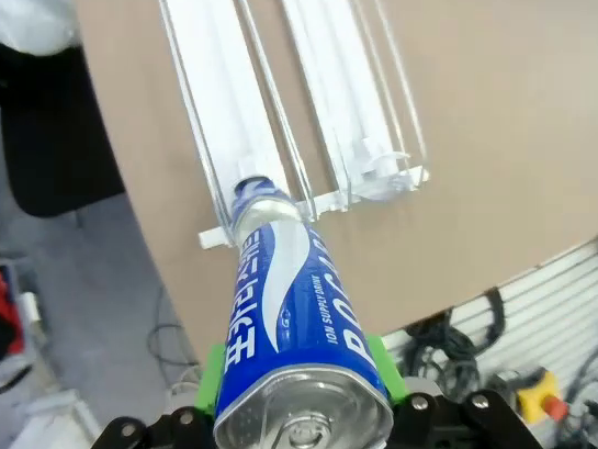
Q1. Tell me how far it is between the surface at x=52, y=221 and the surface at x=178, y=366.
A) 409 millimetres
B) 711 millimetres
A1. B

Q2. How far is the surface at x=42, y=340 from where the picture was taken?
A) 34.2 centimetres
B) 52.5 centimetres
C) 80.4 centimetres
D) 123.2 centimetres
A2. D

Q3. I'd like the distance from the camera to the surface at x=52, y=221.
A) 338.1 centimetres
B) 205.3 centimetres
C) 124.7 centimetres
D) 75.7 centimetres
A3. C

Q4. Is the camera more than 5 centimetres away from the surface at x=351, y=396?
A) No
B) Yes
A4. B

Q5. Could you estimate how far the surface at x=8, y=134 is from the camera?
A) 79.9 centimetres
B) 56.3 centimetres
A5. A

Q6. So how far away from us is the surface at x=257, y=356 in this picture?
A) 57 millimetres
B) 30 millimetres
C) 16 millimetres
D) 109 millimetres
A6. D

